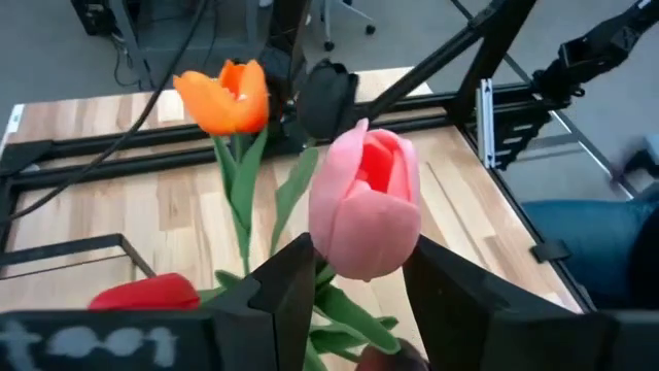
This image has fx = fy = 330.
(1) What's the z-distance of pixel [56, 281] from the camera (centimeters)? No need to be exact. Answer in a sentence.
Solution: Looking through the camera, pixel [56, 281] is about 27cm away.
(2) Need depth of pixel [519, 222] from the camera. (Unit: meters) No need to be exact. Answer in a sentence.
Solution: Pixel [519, 222] appears at a camera distance of 0.53m.
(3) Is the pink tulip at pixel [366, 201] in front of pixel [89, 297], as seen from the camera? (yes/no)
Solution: Yes
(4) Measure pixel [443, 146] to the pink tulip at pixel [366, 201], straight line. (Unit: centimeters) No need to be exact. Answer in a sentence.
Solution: The segment joining pixel [443, 146] and the pink tulip at pixel [366, 201] has a length of 56cm.
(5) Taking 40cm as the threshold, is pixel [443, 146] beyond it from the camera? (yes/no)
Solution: Yes
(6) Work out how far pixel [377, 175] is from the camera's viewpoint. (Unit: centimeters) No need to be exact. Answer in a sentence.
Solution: Looking through the camera, pixel [377, 175] is about 10cm away.
